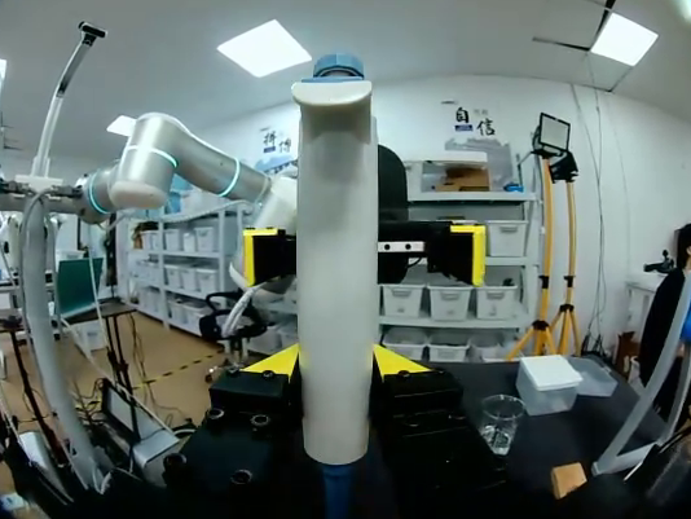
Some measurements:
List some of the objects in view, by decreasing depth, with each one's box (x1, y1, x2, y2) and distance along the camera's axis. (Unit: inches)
white storage bin: [164, 265, 182, 289]; 107.4 in
white storage bin: [164, 229, 182, 251]; 107.1 in
white storage bin: [181, 232, 197, 254]; 102.4 in
white storage bin: [180, 267, 199, 293]; 101.7 in
white storage bin: [194, 225, 217, 254]; 96.9 in
white storage bin: [195, 268, 219, 295]; 96.5 in
white storage bin: [383, 327, 427, 361]; 74.0 in
cardboard box: [435, 166, 490, 192]; 71.8 in
white storage bin: [382, 283, 424, 317]; 69.1 in
white storage bin: [428, 330, 470, 362]; 67.5 in
white storage bin: [428, 283, 472, 321]; 63.5 in
white storage bin: [476, 286, 519, 320]; 60.2 in
white plastic container: [487, 220, 528, 258]; 59.3 in
yellow tripod: [506, 158, 556, 361]; 50.8 in
clear plastic cup: [477, 395, 525, 456]; 10.6 in

